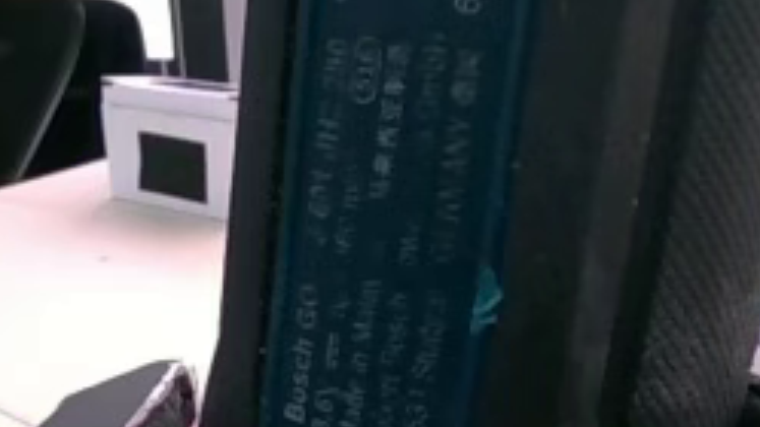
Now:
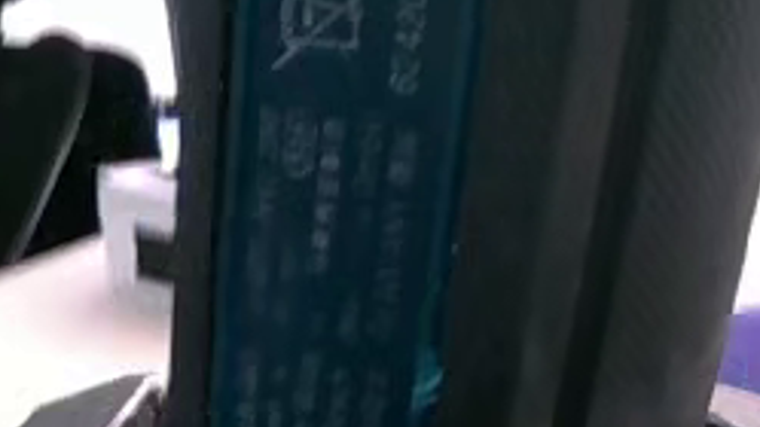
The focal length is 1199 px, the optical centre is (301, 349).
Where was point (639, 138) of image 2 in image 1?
on the gripper
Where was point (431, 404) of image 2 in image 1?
moved
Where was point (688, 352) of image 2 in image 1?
on the gripper
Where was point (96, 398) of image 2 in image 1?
on the gripper
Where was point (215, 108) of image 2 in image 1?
on the gripper
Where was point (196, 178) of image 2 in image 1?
on the gripper
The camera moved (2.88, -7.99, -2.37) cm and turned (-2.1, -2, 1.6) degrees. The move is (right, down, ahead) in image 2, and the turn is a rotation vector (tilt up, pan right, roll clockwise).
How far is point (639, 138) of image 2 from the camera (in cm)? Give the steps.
Same point in image 1: it moves with the camera, so can't triangulate
Depth by eye ≈ 6.1 cm
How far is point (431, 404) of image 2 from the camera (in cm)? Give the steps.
Same point in image 1: it moved, so can't triangulate
Depth by eye ≈ 6.5 cm
